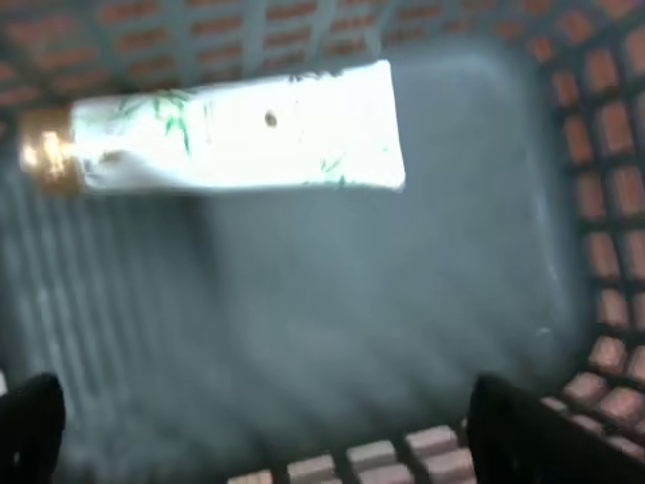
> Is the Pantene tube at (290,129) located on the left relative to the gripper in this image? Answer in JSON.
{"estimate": false}
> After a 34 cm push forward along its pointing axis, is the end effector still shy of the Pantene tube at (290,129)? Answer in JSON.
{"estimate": false}
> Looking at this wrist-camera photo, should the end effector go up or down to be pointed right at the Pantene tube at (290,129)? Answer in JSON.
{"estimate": "up"}
